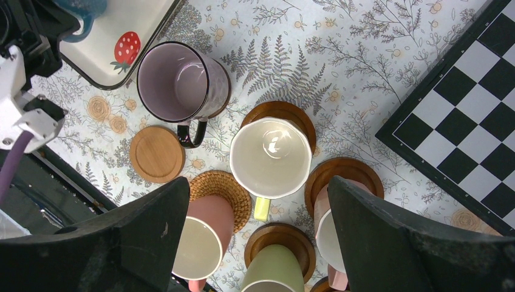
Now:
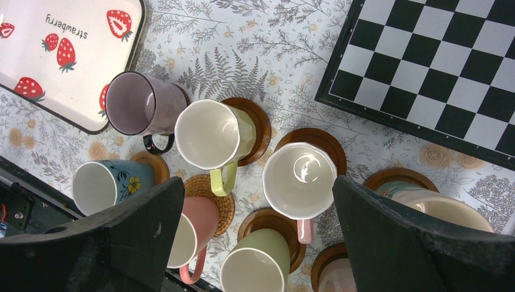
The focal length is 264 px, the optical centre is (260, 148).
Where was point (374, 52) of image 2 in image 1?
[454, 107]
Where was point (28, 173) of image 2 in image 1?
out of view
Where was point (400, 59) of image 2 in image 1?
[477, 124]
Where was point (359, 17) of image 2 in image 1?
[455, 64]
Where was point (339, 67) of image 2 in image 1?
[413, 111]
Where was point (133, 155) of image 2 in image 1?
[145, 127]
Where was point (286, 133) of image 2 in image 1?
[329, 157]
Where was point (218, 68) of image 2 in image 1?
[275, 61]
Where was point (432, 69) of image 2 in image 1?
[503, 144]
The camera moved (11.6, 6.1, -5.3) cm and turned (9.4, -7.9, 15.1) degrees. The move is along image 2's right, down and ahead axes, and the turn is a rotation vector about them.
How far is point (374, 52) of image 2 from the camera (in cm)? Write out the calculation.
In image 1: (454, 107)
Lens distortion: small
Corrected for the turn = (454, 107) rotated by (-9.4, 7.9, -15.1) degrees = (495, 90)
Disparity in x = 495 - 374 = 121 px
Pixels from centre = 495 - 260 = 235 px
Depth = (focal length × move right - pixels from centre × move ahead) / disparity = (264 × 11.6 - 235 × (-5.3)) / 121 = (3062.4 - (-1245.5)) / 121 = 4307.9 / 121 = 35.6 cm
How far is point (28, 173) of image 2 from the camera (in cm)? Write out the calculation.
In image 1: out of view, so can't triangulate
Depth ≈ 54.8 cm
